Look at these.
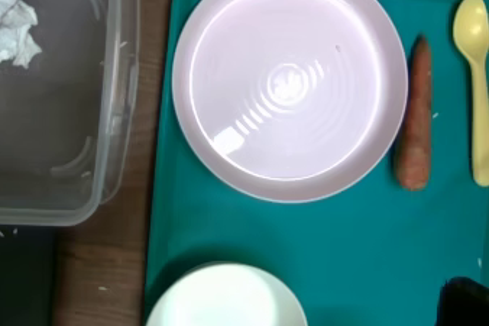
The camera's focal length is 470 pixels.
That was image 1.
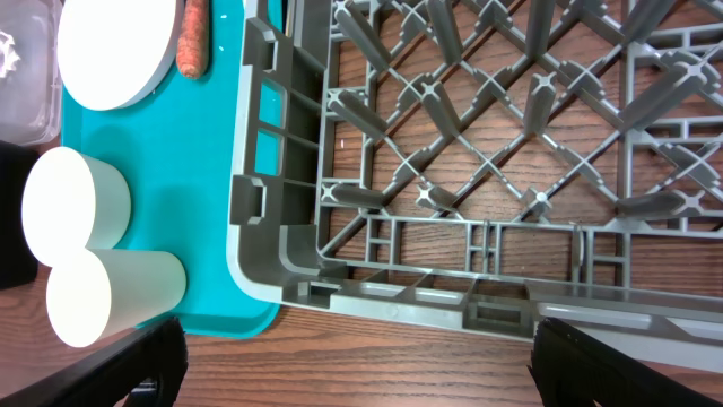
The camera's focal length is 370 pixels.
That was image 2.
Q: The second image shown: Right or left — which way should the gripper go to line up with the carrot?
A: Left.
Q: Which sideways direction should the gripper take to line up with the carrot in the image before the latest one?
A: Right.
